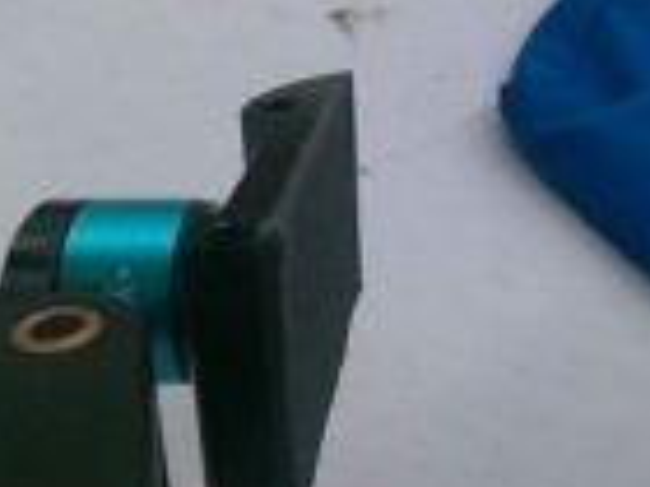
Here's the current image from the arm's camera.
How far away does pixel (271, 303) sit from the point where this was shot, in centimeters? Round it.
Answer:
8 centimeters
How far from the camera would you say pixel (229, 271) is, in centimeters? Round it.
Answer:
8 centimeters
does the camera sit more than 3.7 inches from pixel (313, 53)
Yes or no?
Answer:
yes
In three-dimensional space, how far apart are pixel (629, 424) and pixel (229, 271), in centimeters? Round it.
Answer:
11 centimeters
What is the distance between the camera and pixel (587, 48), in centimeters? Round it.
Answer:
22 centimeters
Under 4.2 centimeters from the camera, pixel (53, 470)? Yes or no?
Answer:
no
